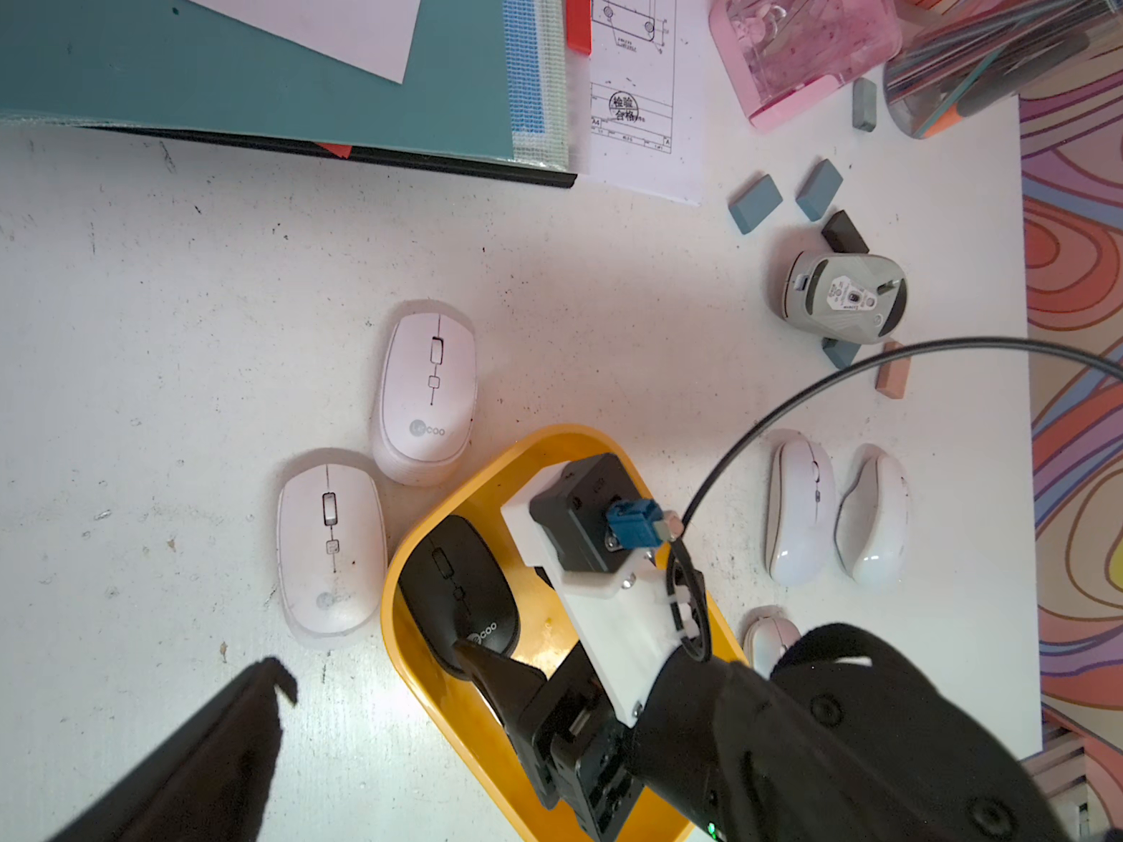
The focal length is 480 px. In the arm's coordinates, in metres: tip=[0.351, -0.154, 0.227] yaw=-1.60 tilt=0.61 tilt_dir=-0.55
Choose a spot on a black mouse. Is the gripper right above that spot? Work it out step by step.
Black mouse: at (456, 587)
Where the gripper would land: (384, 533)
Error right in the picture ≈ 0.042 m
Error up in the picture ≈ -0.032 m
Picture right, in the arm's axes = (cos(yaw), sin(yaw)) = (cos(-1.60), sin(-1.60)) = (-0.029, -1.000)
Picture up, in the arm's axes = (-sin(yaw), cos(yaw)) = (1.000, -0.029)
Move = error right × picture right + error up × picture up = 0.042 × (-0.029, -1.000) + (-0.032) × (1.000, -0.029) = (-0.033, -0.041) m
New position = tip + move = (0.351, -0.154) + (-0.033, -0.041) = (0.318, -0.195) m
Length of the move = √((-0.033)² + (-0.041)²) = 0.053 m
Lined up (within 0.02 m)? 0.053 ≥ 0.02, so no
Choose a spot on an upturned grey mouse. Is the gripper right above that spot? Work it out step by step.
Upturned grey mouse: at (846, 298)
Where the gripper would land: (384, 533)
Error right in the picture ≈ 0.348 m
Error up in the picture ≈ 0.154 m
Picture right, in the arm's axes = (cos(yaw), sin(yaw)) = (cos(-1.60), sin(-1.60)) = (-0.029, -1.000)
Picture up, in the arm's axes = (-sin(yaw), cos(yaw)) = (1.000, -0.029)
Move = error right × picture right + error up × picture up = 0.348 × (-0.029, -1.000) + 0.154 × (1.000, -0.029) = (0.144, -0.352) m
New position = tip + move = (0.351, -0.154) + (0.144, -0.352) = (0.495, -0.506) m
Length of the move = √(0.144² + (-0.352)²) = 0.380 m
Lined up (within 0.02 m)? 0.380 ≥ 0.02, so no
